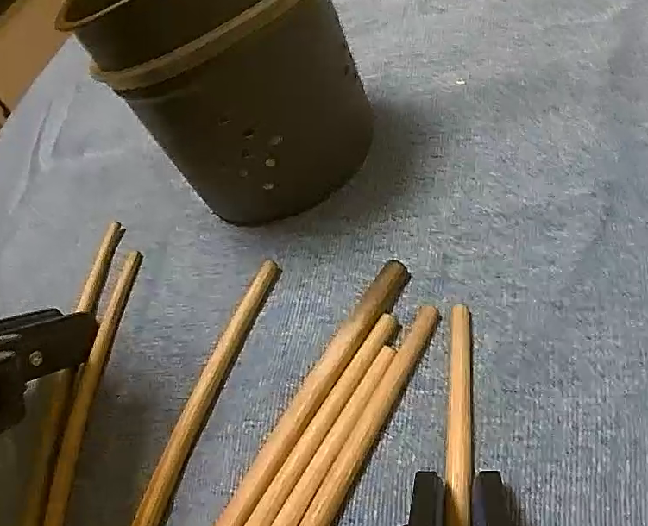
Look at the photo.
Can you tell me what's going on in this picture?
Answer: Several wooden sticks lie on a blue-grey cloth near a dark container, with black gripper parts reaching in from the left and bottom edges.
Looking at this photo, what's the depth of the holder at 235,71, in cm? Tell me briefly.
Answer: The distance between the lens and the holder at 235,71 is 14.2 centimetres.
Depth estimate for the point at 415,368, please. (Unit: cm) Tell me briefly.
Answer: Along the camera's viewing axis, the point at 415,368 is 14.1 centimetres out.
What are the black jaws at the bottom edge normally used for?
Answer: Gripping and picking things up
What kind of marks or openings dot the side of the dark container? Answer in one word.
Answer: Holes
